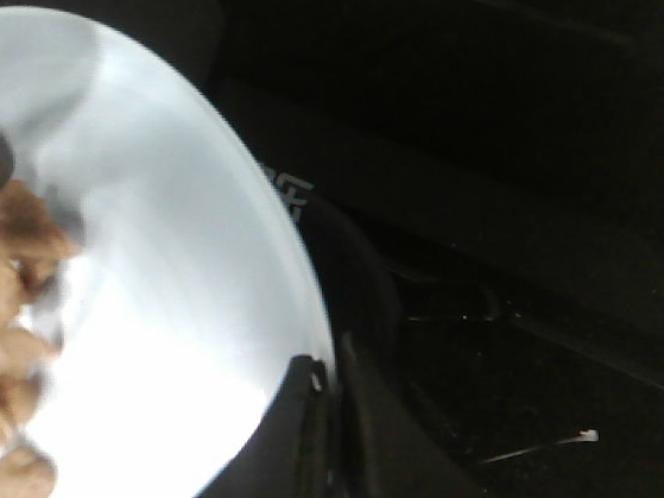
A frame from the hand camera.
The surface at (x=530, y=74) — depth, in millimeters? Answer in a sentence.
I'd estimate 194 mm.

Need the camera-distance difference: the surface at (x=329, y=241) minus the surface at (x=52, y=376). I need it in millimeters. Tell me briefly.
Looks like 32 mm.

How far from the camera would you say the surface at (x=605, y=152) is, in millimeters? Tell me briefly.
Maybe 189 mm.

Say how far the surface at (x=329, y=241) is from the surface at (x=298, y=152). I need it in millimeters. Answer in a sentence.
My estimate is 34 mm.

